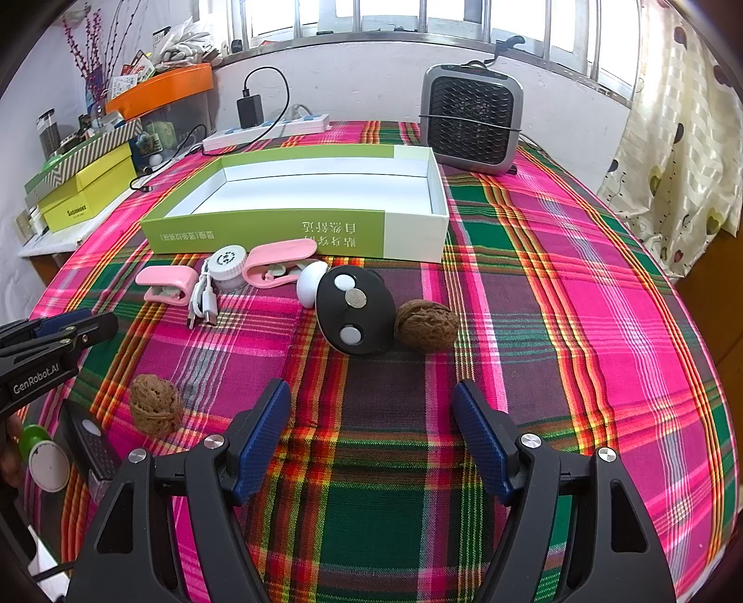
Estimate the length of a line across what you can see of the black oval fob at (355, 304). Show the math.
Real size ≈ 4.4 cm
Edge pixels: (355, 266), (355, 355)
Size in the image = 355 - 266 = 89 px
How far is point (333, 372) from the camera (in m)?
0.129
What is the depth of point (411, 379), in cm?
12.7
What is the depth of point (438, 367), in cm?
13.1
